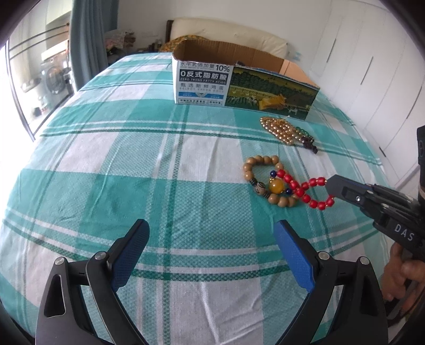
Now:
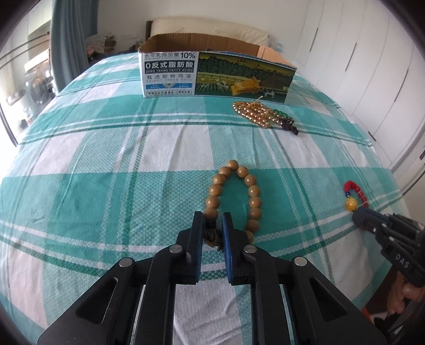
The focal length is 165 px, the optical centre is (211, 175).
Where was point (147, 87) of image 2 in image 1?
[180, 94]
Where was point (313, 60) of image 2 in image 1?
[330, 71]
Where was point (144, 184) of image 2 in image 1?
[184, 192]
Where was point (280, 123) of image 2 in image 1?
[302, 141]
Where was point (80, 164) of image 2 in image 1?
[115, 165]
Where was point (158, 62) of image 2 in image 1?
[194, 72]
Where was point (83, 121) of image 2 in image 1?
[114, 121]
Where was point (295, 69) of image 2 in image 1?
[318, 89]
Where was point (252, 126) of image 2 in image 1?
[277, 143]
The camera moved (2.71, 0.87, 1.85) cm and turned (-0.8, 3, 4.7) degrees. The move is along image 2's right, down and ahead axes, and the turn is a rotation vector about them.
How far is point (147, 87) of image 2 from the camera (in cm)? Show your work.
Same point in image 1: (180, 94)
Lens distortion: too large to triangulate
Depth by eye ≈ 22.3 cm
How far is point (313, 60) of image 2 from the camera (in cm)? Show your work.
Same point in image 1: (330, 71)
Lens distortion: too large to triangulate
Depth by eye ≈ 165.8 cm
